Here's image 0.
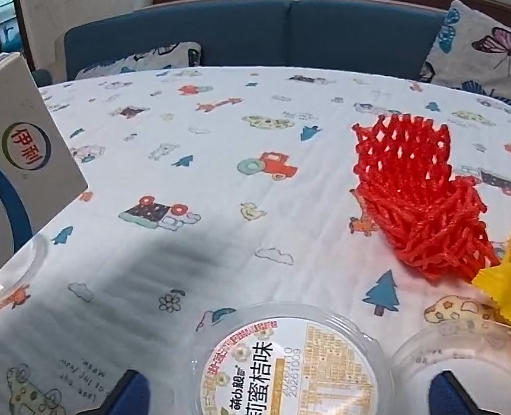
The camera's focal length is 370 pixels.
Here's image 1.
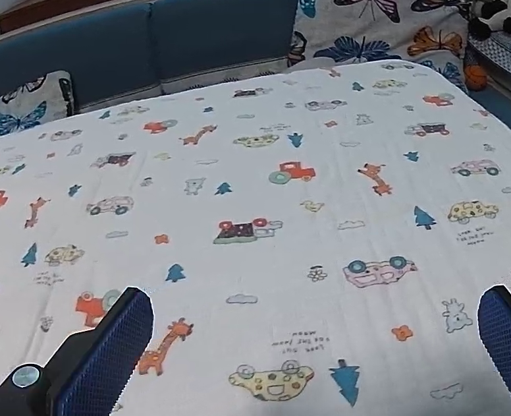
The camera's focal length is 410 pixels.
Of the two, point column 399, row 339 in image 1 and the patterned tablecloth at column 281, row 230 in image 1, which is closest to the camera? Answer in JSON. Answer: {"value": "point column 399, row 339 in image 1"}
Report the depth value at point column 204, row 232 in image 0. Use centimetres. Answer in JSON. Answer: {"value_cm": 21.7}
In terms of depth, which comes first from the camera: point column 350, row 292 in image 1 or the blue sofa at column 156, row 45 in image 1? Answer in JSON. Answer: {"value": "point column 350, row 292 in image 1"}
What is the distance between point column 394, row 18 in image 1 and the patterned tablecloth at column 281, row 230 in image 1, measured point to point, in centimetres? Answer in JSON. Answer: {"value_cm": 105.8}
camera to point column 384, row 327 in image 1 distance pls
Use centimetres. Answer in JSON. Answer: {"value_cm": 25.1}
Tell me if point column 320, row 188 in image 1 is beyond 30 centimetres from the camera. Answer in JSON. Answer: {"value": true}
